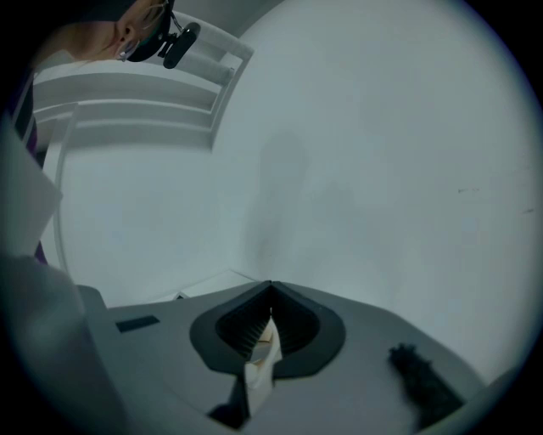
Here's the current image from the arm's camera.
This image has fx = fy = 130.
depth at the spot at column 203, row 158 (centimetres):
74.9
farthest of the spot at column 249, row 268 and the spot at column 327, row 155:
spot at column 249, row 268
distance from camera to the spot at column 228, row 108 (centimetres):
60.1
distance from camera to the spot at column 227, row 240 (centimetres):
73.9
